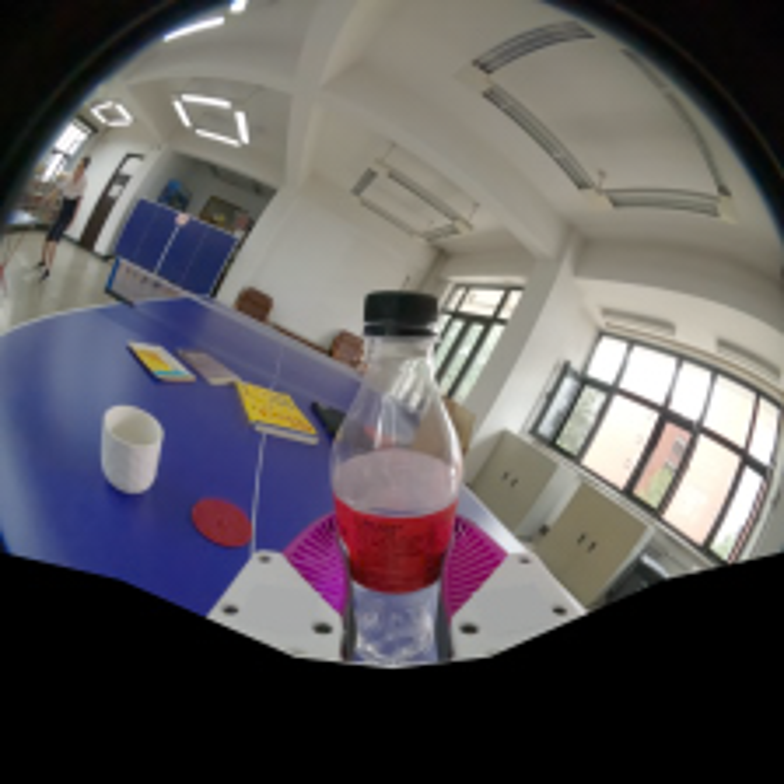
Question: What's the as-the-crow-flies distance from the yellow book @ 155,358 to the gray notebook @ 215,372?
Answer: 207 mm

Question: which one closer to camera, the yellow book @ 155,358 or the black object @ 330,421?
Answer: The yellow book

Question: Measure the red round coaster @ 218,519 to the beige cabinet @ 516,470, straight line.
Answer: 3199 mm

